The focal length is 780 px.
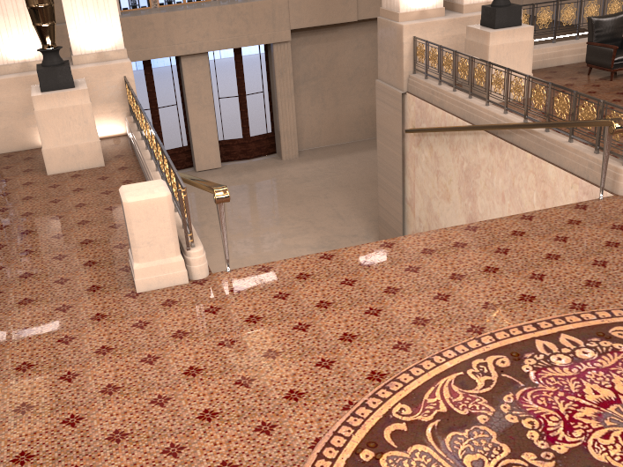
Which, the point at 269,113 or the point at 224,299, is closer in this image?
the point at 224,299

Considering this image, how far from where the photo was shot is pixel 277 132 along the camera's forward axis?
19.1 meters

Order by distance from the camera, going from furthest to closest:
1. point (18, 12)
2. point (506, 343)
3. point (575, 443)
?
point (18, 12) > point (506, 343) > point (575, 443)

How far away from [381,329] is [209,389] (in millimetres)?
1361

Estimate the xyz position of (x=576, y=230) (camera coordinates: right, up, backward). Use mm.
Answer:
(2342, 19, -6997)

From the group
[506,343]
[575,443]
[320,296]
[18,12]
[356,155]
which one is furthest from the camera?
[356,155]

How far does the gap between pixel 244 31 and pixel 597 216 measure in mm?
11966

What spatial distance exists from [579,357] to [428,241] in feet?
6.89

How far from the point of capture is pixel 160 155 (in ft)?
25.2

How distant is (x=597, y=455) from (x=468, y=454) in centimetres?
70

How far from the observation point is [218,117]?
61.4 ft

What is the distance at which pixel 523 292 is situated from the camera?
6.00 meters

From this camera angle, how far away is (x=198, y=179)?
7583 mm

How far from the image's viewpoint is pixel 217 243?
1473cm

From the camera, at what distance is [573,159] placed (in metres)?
8.31

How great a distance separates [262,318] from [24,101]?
20.2 feet

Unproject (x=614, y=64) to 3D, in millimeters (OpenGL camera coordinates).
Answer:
(4342, 2397, -11610)

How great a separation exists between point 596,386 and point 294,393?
1885mm

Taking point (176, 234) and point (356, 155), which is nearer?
point (176, 234)

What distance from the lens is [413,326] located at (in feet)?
18.5

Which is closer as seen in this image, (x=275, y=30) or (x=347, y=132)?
(x=275, y=30)

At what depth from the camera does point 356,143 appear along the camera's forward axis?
65.5ft

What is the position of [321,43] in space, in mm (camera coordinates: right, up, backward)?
(217, 4471, -18947)
